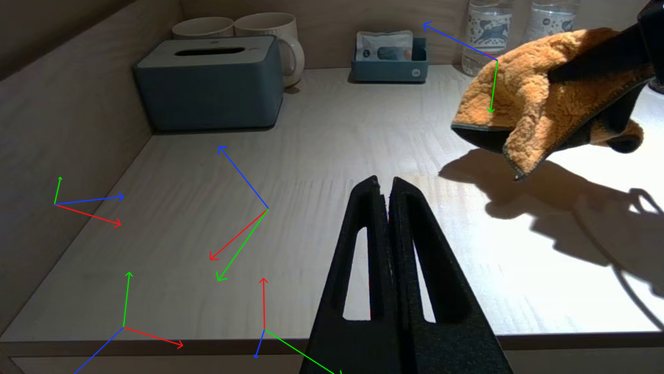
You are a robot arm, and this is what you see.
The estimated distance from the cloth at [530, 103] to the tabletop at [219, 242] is 30.2 cm.
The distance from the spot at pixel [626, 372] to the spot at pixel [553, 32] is 48.2 cm.
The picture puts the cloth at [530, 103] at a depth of 36.0 cm.
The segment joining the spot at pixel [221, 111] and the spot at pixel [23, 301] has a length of 29.9 cm.
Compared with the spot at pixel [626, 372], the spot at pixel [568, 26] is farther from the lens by 29.7 cm.
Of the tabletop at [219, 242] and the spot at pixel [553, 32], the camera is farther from the spot at pixel [553, 32].
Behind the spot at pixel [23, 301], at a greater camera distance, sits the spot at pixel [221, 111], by 20.2 cm.
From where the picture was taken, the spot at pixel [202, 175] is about 49.3 cm away.
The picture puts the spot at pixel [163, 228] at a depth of 42.2 cm.
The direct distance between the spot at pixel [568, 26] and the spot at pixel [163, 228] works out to 60.7 cm.
